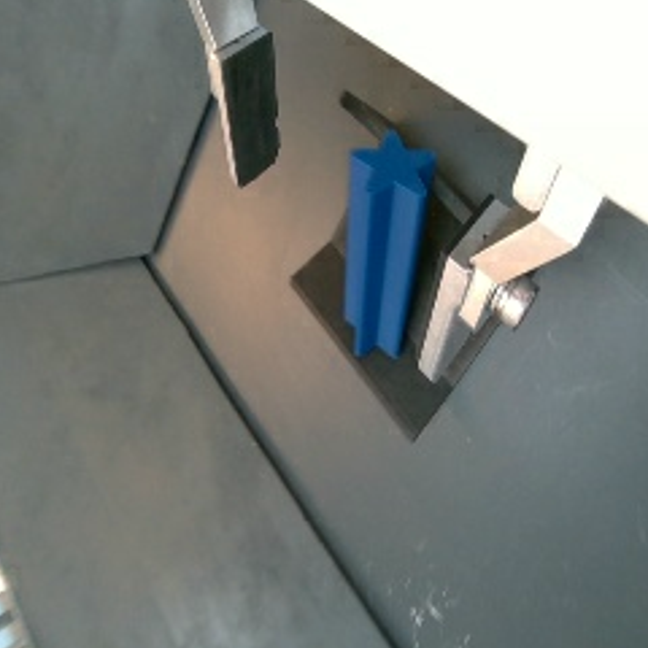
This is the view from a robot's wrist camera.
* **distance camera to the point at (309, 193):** 33.1 cm
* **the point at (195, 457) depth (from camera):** 36.4 cm
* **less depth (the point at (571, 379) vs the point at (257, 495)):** The point at (571, 379)
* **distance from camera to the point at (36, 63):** 33.8 cm
